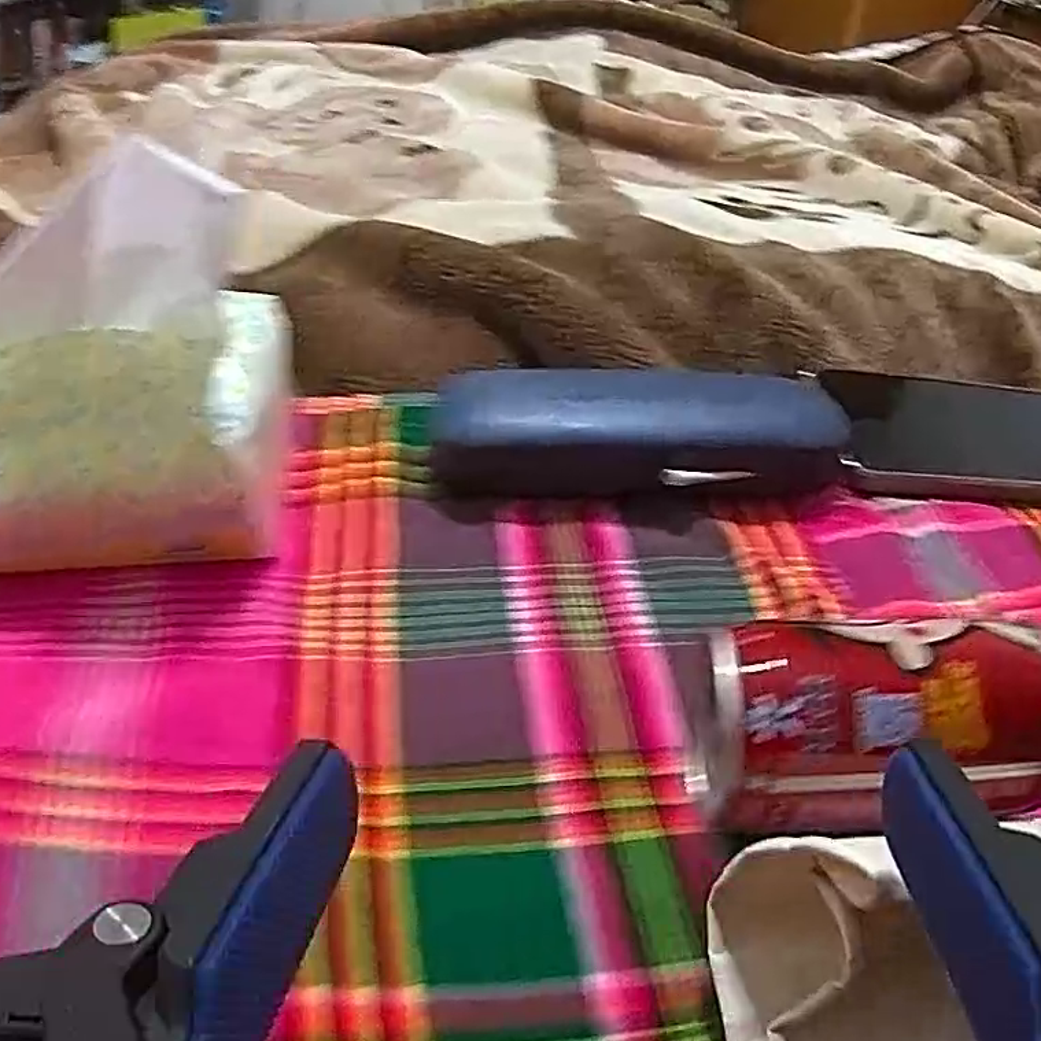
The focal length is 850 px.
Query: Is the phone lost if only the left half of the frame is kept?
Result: yes
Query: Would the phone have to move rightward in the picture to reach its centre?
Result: no
